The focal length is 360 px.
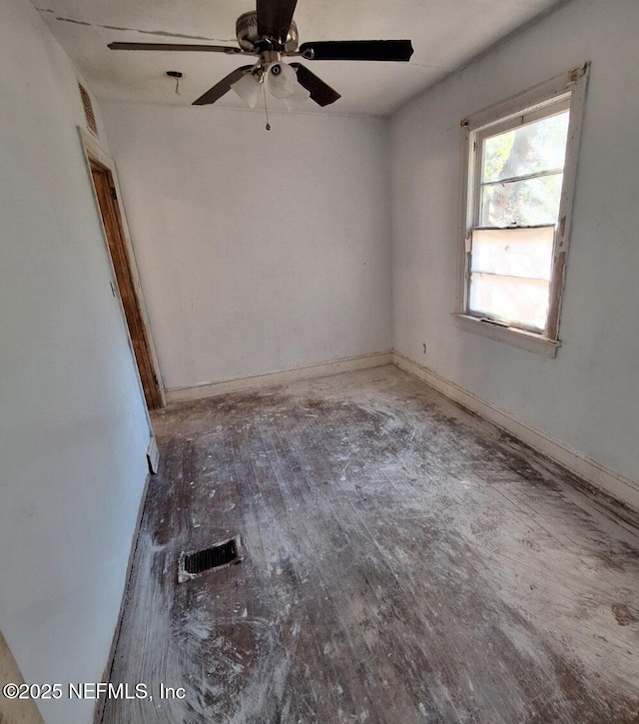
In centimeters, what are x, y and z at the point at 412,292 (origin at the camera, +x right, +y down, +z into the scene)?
(96, -72, 371)

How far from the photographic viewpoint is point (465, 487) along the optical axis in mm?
2170

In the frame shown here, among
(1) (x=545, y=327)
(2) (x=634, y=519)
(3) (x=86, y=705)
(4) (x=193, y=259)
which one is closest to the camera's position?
(3) (x=86, y=705)

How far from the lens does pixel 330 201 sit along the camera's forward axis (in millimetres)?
3590

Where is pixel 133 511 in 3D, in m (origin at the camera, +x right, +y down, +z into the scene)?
(-1.02, 0.82, 1.97)

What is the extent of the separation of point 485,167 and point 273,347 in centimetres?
242

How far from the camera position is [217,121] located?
3074mm

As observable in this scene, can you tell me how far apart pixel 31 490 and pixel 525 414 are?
2.73 meters

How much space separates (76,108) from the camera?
2135 millimetres

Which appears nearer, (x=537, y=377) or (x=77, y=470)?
(x=77, y=470)

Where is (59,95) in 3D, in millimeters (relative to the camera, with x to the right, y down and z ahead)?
(-1351, -1384, 1862)

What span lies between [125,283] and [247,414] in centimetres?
157

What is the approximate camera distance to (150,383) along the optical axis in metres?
3.44

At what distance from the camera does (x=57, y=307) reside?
1.43m

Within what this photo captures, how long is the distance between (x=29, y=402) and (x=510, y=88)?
118 inches

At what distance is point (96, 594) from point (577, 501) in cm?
235

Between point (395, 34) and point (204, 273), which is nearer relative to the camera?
point (395, 34)

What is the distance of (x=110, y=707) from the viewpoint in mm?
1232

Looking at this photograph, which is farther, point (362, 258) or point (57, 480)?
point (362, 258)

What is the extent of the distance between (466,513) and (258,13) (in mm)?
2421

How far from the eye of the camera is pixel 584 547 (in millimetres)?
1709

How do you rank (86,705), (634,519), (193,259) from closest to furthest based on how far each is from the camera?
1. (86,705)
2. (634,519)
3. (193,259)

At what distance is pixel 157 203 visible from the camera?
311 cm
